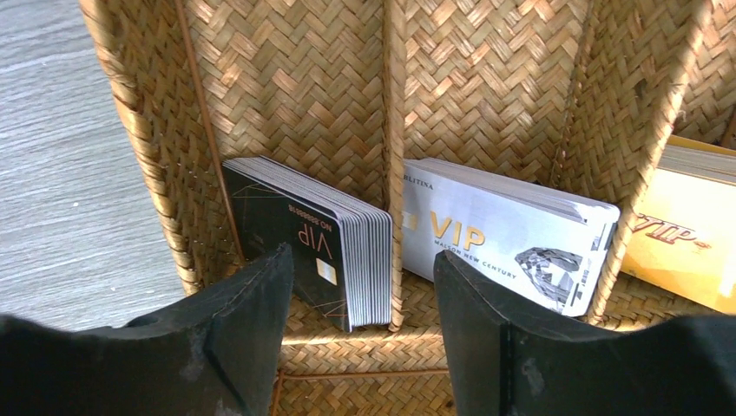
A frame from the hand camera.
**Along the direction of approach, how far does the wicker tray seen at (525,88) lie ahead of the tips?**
For the fingertips to be even with the wicker tray seen at (525,88), the arm must advance 71 mm.

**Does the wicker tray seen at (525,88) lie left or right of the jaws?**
Relative to the gripper, the wicker tray seen at (525,88) is on the right.

